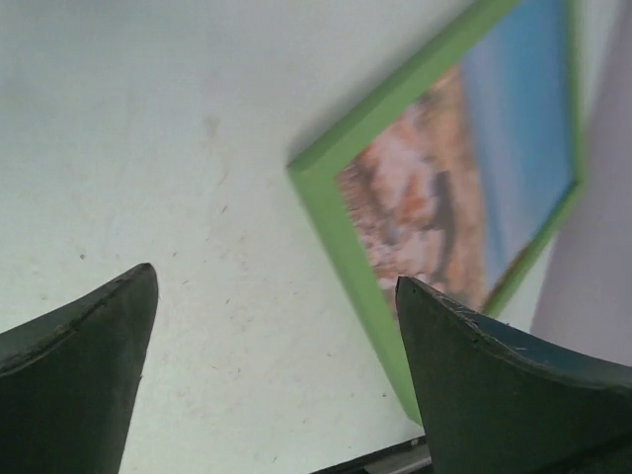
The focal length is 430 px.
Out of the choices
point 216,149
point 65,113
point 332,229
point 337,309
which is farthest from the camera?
point 337,309

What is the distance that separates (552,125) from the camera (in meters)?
0.519

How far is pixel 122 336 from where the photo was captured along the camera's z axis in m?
0.125

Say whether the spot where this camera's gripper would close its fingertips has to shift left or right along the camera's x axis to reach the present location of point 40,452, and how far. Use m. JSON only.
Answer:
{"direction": "left", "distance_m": 0.042}

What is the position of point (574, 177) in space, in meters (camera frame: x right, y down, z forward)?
(0.350, -0.081, 0.603)

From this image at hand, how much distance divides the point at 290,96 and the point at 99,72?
0.373 feet

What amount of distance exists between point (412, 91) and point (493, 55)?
0.127 meters

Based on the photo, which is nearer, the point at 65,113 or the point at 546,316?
the point at 65,113

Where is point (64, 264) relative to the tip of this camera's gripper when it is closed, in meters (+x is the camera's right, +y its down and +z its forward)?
(-0.109, -0.004, 0.047)

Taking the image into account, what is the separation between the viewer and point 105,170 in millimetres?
199

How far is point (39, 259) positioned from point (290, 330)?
17.9cm

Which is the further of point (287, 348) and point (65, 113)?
point (287, 348)

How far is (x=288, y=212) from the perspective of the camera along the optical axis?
28.5 centimetres

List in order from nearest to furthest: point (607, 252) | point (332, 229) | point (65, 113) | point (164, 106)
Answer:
point (65, 113), point (164, 106), point (332, 229), point (607, 252)

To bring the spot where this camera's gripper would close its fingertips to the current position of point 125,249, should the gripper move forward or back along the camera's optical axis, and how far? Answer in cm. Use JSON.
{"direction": "forward", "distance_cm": 6.6}

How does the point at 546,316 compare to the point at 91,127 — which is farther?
the point at 546,316

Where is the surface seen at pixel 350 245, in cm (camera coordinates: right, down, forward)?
(2.5, 0.6, 32.5)

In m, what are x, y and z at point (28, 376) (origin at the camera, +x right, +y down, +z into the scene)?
(-0.055, 0.027, 0.076)

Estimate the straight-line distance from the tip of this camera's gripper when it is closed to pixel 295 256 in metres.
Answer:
0.150

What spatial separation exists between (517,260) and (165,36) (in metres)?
0.488

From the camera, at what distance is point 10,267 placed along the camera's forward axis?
0.181 meters

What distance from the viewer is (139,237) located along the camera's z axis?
0.218 m

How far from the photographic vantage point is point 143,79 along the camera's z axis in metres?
0.201

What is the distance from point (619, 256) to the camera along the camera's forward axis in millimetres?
638

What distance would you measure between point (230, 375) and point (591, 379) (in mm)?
253

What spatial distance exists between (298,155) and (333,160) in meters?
0.025

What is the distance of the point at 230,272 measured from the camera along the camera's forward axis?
26.6cm
